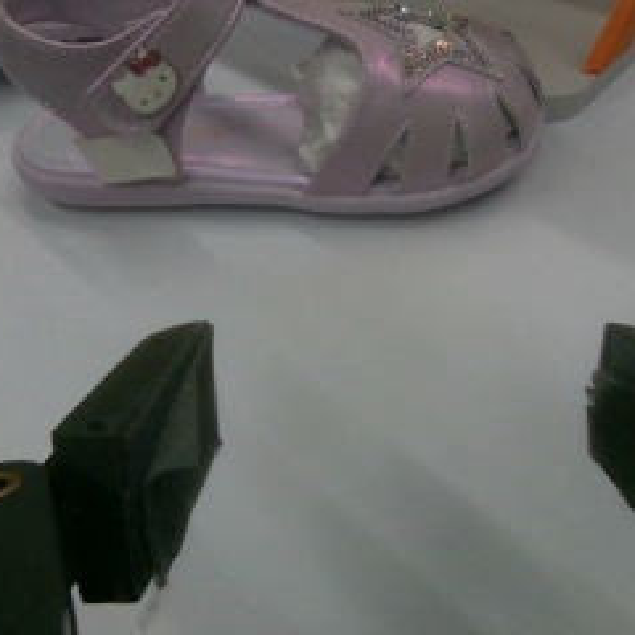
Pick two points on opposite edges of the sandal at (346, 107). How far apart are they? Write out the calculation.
Real size ≈ 15.0 cm
Endpoints: (46, 107), (541, 107)
Size in pixels = 541 − 46 = 495 px
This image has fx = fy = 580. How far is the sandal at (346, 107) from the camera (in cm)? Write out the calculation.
Distance from the camera = focal length × real size / size in pixels = 580 × 15.0 / 495 = 17.6 cm
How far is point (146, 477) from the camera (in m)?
0.069
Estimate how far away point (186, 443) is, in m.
0.082
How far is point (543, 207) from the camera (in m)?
0.198
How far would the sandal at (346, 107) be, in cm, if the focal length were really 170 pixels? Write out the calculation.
Distance from the camera = focal length × real size / size in pixels = 170 × 15.0 / 495 = 5.2 cm
